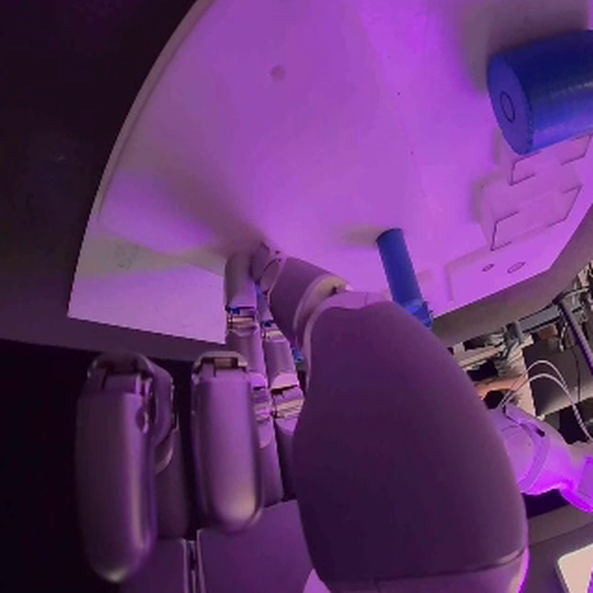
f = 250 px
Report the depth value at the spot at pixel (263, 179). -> 10.8cm
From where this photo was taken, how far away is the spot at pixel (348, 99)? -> 8.3cm
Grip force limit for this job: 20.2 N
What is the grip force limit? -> 20.2 N
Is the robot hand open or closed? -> The hand looks partly closed, with the thumb and a finger brought together at their tips.
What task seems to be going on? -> A robot hand seems to be handling or reaching for something at a white board with blue cylindrical pieces on it.
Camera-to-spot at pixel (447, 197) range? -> 13.2cm
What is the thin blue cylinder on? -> The thin blue cylinder is on the white board.
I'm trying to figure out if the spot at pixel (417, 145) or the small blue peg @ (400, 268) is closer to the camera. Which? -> the spot at pixel (417, 145)
